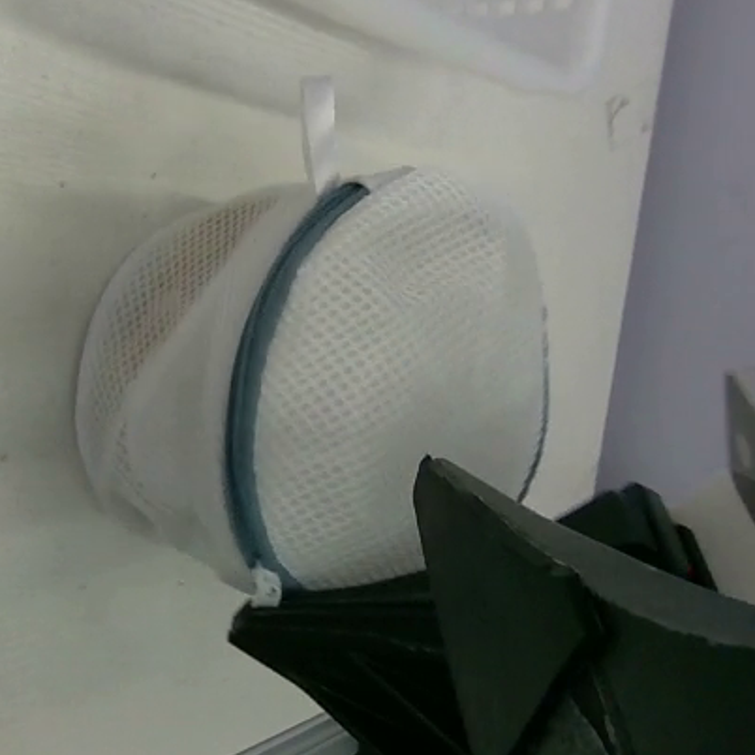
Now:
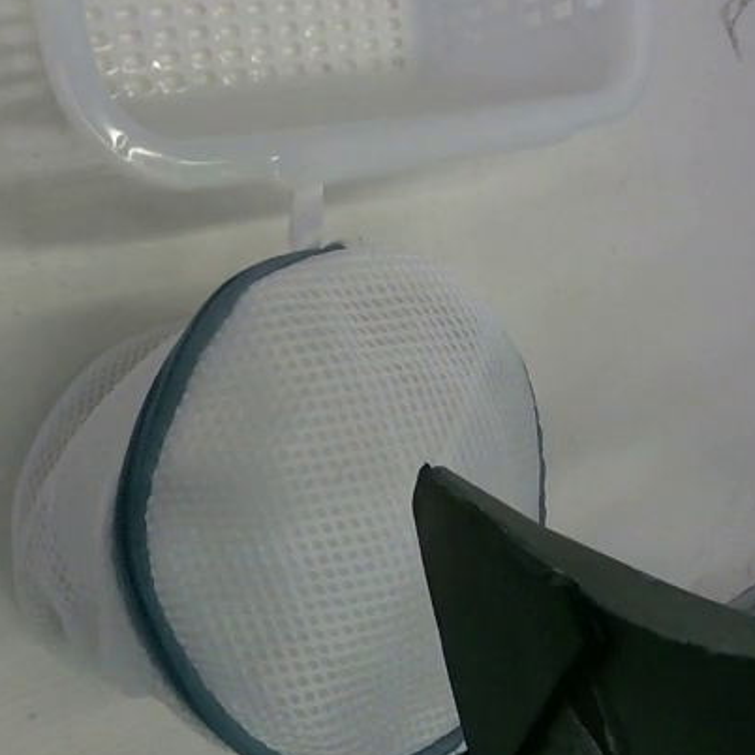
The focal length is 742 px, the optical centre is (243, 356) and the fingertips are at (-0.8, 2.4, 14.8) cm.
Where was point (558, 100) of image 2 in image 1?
[534, 60]
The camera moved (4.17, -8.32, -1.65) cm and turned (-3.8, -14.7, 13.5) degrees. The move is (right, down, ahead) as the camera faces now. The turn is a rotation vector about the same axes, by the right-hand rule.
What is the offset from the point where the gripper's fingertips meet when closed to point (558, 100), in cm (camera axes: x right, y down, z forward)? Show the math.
Same point in image 1: (534, 60)
Lens distortion: small
Corrected for the turn = (534, 60) rotated by (3.8, 14.7, -13.5) degrees = (694, -141)
Parallax in y = -141 - 100 = -241 px
Pixels from centre = -141 - 356 = -497 px
Depth = (focal length × move down - pixels from centre × move ahead) / parallax = (742 × (-8.32) - (-497) × (-1.65)) / (-241) = (-6173.44 - 820.05) / (-241) = -6993.49 / (-241) = 29.0 cm
Right of the camera ≈ 12.5 cm
Down from the camera ≈ -10.2 cm
From the fingertips = (right, down, depth) - fingertips = (12.5, -10.2, 29.0) - (-0.8, 2.4, 14.8) = (13.3, -12.6, 14.2) cm
Between the fingers? no
